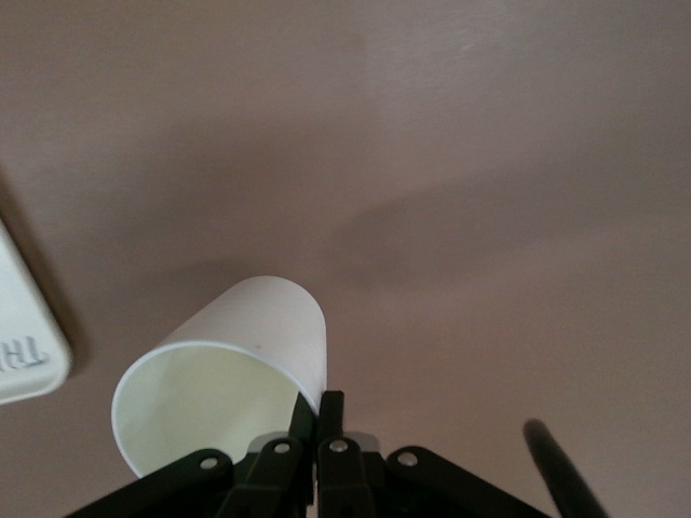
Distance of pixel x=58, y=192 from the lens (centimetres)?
27.3 centimetres.
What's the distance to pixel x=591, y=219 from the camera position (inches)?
11.8 inches.
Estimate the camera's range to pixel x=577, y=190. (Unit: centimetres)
29.2 centimetres.
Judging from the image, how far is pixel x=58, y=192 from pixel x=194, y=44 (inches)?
5.2 inches.
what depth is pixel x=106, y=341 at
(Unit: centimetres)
31.2 centimetres.
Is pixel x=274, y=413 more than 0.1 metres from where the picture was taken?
Yep.
